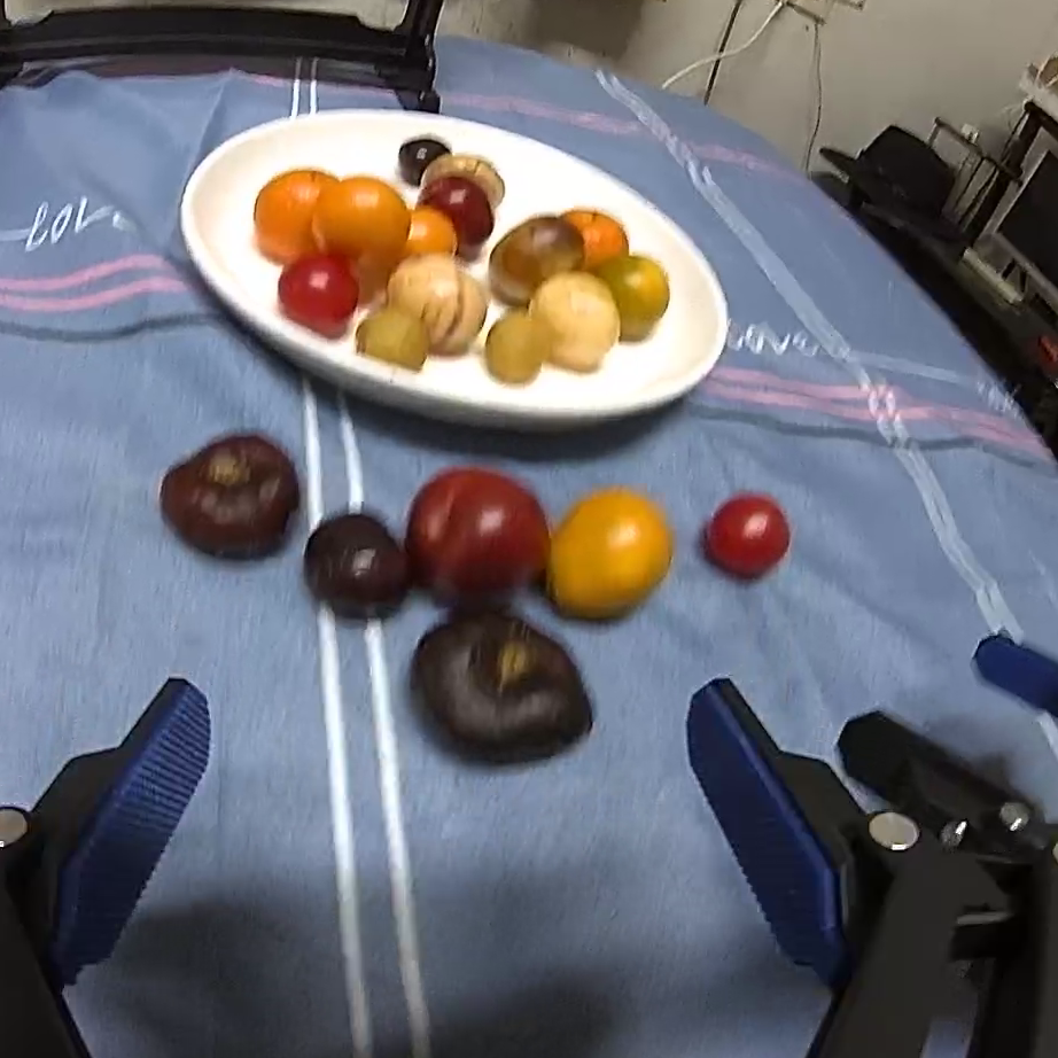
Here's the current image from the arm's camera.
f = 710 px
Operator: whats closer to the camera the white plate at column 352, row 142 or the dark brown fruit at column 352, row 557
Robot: the dark brown fruit
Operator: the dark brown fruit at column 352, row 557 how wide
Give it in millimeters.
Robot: 29 mm
